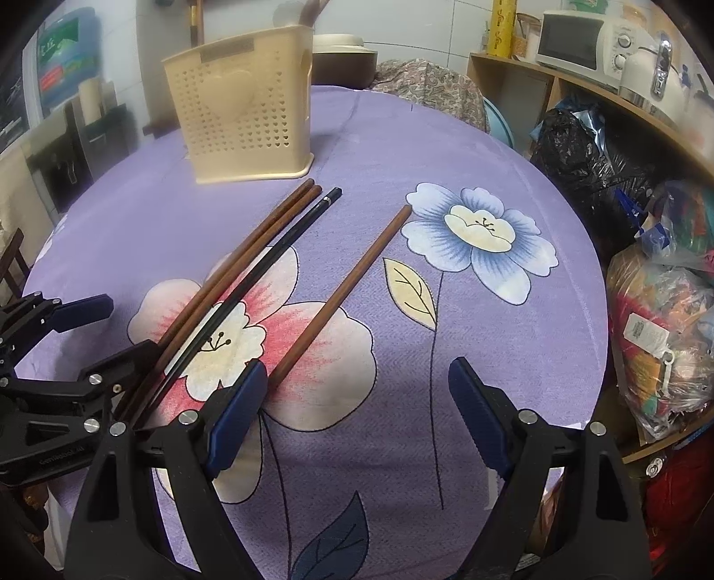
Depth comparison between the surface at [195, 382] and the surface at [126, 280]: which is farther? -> the surface at [126, 280]
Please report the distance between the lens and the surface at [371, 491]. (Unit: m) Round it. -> 0.09 meters
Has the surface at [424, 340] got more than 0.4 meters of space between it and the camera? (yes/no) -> no
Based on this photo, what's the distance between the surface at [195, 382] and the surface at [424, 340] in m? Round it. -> 0.13 meters
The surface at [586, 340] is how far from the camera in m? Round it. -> 0.14 meters
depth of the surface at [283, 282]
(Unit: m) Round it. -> 0.17 meters
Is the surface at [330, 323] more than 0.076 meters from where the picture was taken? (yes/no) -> yes
